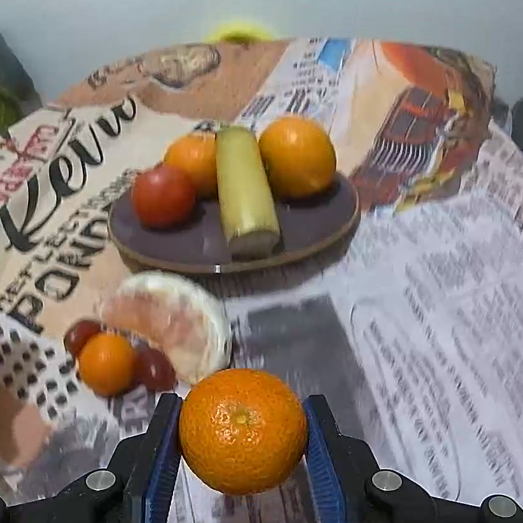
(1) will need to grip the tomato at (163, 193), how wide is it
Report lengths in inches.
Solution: Approximately 1.9 in
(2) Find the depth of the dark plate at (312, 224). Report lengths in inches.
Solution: Approximately 11.1 in
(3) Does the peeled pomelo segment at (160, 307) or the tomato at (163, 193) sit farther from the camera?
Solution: The tomato
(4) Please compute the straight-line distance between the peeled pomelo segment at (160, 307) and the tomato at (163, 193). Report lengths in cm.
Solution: Approximately 9.4 cm
